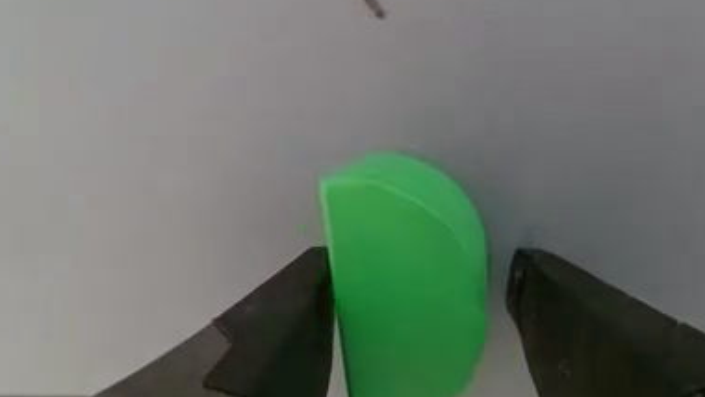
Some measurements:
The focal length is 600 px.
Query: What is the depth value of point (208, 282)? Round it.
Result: 5 inches
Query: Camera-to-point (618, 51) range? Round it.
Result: 4 inches
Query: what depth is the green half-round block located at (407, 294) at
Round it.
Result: 4 inches
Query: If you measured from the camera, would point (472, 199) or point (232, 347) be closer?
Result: Point (232, 347)
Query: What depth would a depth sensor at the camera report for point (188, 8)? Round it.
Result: 4 inches
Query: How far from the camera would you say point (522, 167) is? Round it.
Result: 4 inches
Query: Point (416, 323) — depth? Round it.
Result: 4 inches
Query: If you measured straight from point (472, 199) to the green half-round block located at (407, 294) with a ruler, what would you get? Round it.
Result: 1 inch
